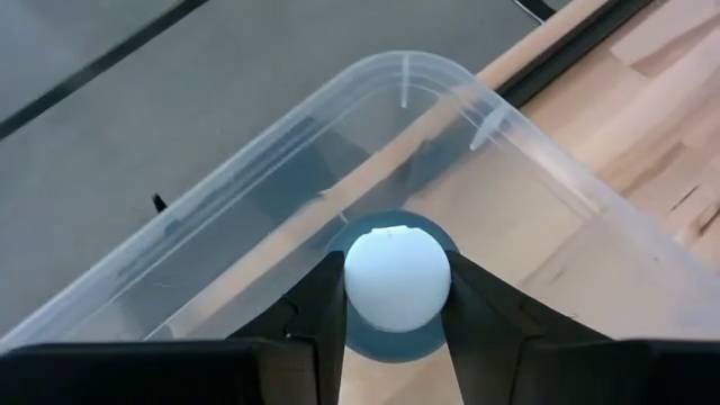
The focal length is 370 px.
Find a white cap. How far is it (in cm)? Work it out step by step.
Location: (396, 260)
Edge pixels: (397, 226), (397, 332)
Apparent size = 332 - 226 = 106 px
True size ≈ 2.6 cm
Depth = focal length * true size / apparent size = 370 * 2.6 / 106 = 9.1 cm
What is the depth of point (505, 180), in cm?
27.3
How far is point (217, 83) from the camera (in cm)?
140.7
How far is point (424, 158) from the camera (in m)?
0.271
